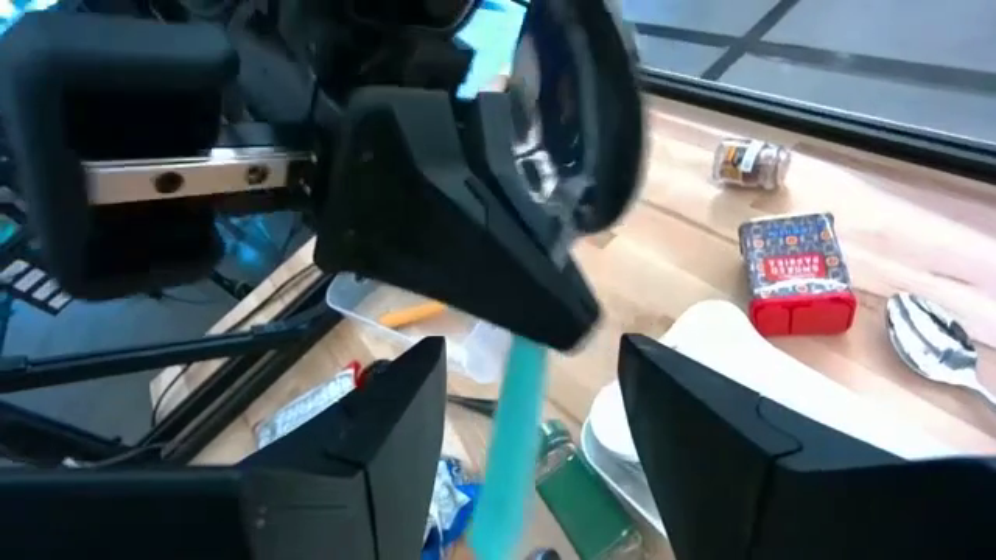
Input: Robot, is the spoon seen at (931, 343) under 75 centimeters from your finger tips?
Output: Yep.
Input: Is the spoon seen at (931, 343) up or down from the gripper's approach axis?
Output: Down.
